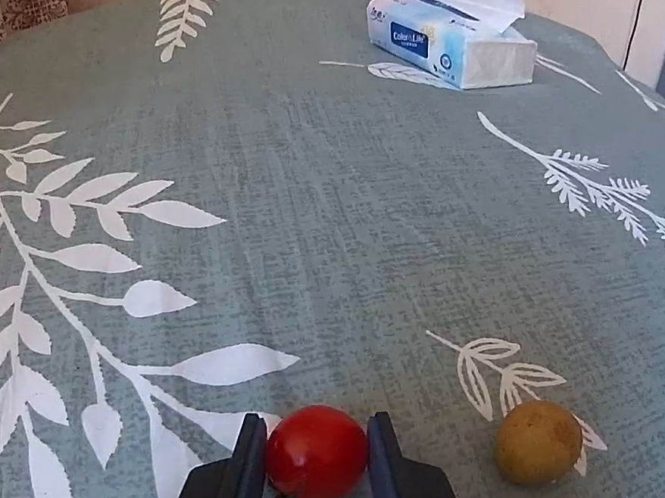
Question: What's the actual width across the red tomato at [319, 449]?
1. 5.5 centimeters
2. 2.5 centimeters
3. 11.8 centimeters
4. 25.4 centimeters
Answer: 2

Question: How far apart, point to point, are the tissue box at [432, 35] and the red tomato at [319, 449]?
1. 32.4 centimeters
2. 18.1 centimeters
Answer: 1

